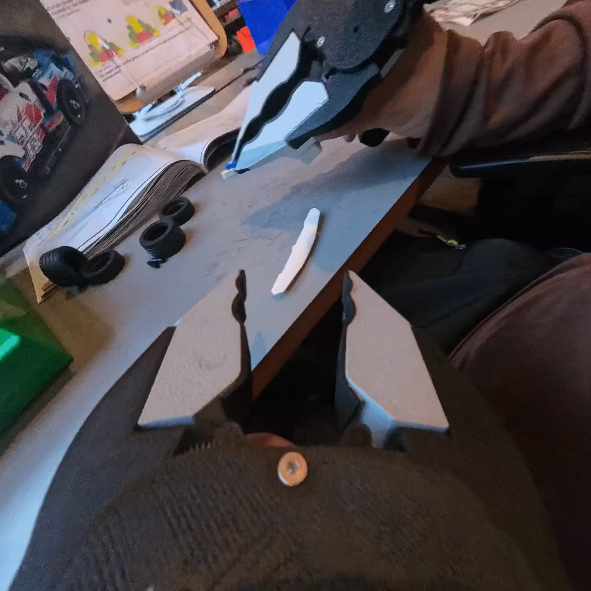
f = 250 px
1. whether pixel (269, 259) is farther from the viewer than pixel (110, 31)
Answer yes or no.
No
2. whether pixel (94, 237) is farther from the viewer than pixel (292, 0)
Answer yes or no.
No
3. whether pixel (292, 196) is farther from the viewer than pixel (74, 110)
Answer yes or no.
No
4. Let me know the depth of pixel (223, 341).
0.085 meters
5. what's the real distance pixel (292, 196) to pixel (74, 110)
0.407 meters
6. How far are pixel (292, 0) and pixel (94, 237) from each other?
0.757 meters
